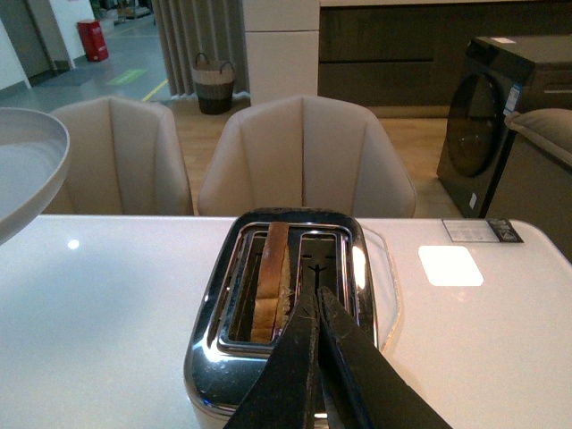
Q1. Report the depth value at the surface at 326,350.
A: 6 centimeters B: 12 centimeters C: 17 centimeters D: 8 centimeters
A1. D

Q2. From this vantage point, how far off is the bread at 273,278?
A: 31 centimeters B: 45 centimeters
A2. A

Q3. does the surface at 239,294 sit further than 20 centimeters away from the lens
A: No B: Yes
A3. B

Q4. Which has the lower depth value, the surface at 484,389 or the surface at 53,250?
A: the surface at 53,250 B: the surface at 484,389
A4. B

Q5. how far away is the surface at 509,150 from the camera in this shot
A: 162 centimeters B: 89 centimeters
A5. A

